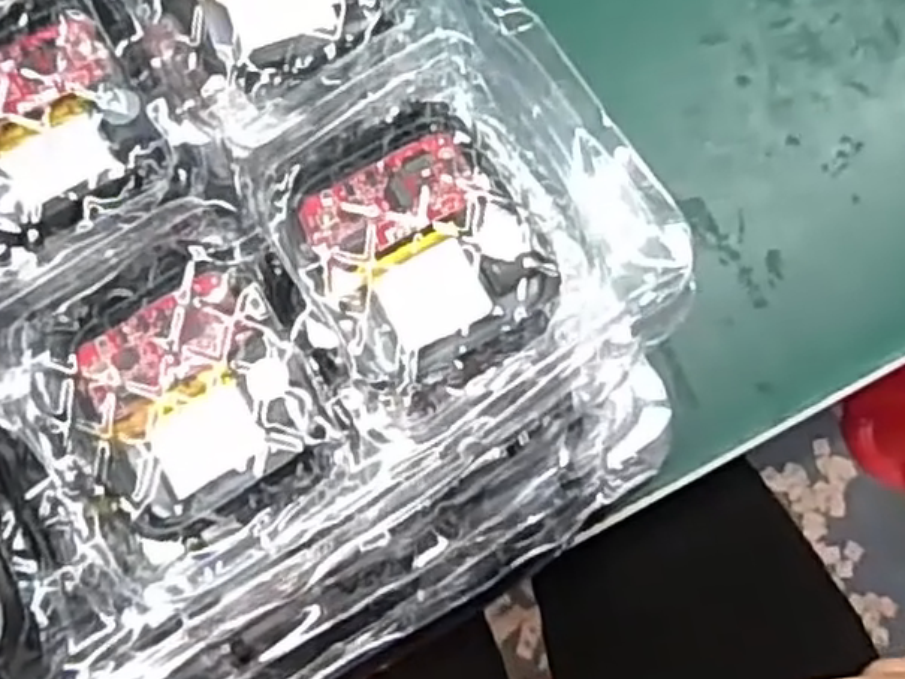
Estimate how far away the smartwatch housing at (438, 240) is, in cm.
16.4
